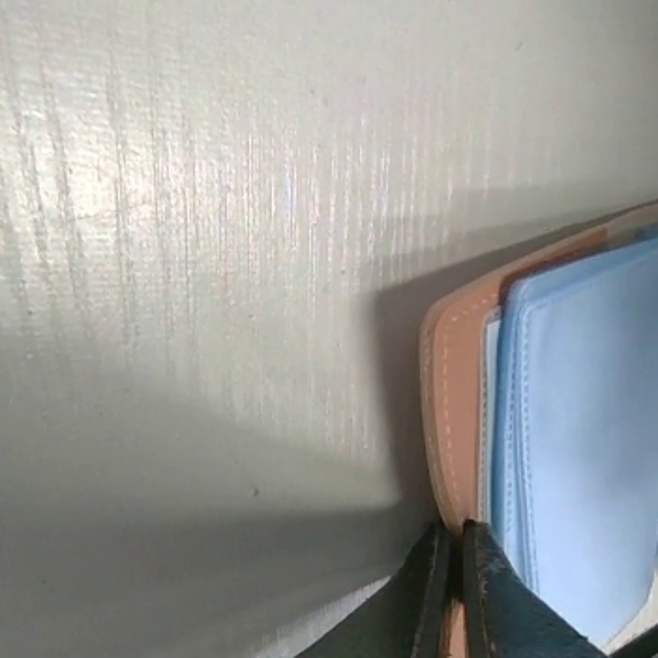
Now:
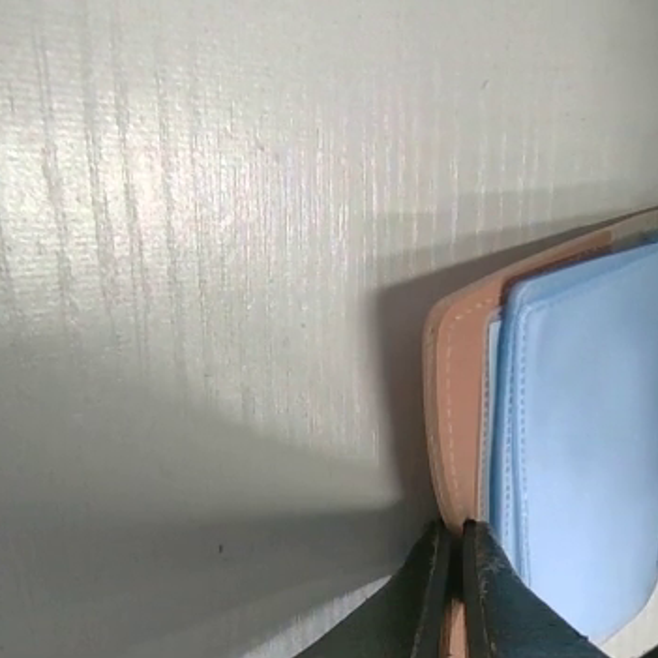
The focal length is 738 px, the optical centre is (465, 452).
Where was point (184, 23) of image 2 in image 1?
out of view
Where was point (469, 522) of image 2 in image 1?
on the gripper
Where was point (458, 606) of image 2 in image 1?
on the gripper
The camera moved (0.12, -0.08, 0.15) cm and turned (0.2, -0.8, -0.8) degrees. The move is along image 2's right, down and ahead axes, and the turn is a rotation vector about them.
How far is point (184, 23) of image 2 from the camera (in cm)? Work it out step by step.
In image 1: out of view, so can't triangulate
Depth: about 9.1 cm
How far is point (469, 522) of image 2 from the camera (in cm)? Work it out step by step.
In image 1: it moves with the camera, so can't triangulate
Depth: about 14.1 cm
